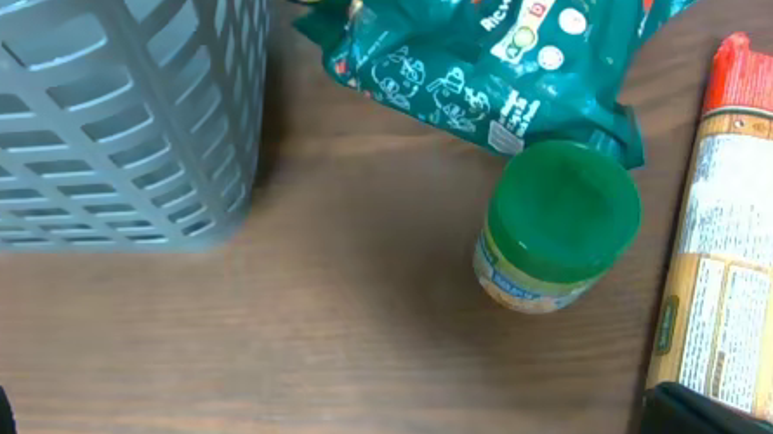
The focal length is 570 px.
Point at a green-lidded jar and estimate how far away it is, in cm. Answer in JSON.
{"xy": [561, 226], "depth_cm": 25.5}
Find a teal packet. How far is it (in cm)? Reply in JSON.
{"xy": [483, 18], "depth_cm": 31.8}
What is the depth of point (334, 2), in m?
0.354
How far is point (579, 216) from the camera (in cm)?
25.6
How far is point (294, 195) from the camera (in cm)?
36.7
